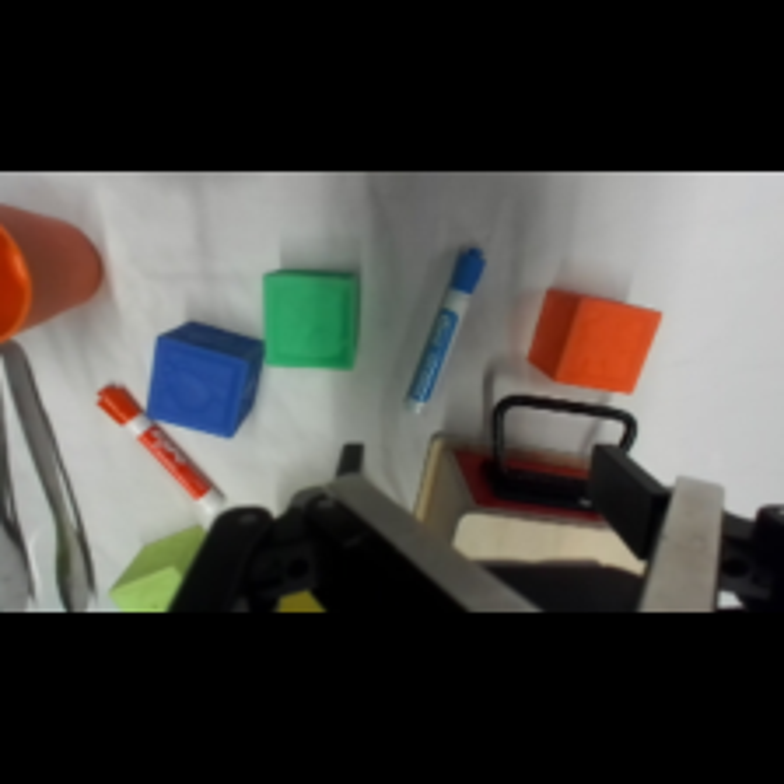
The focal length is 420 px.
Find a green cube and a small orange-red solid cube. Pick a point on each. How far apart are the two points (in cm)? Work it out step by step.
Green cube: pixel (313, 320), depth ≈ 25.5 cm
Small orange-red solid cube: pixel (579, 341), depth ≈ 26.4 cm
Offset across the image ≈ 16.5 cm
Depth offset = 26.4 − 25.5 = 0.9 cm
Straight-line distance = √(offset across the image² + depth offset²) = √(16.5² + 0.9²) = 16.5 cm
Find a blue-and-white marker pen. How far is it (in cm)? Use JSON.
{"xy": [470, 267], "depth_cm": 28.4}
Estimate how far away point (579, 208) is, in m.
0.287
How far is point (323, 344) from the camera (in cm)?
26.1
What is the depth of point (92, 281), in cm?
27.8
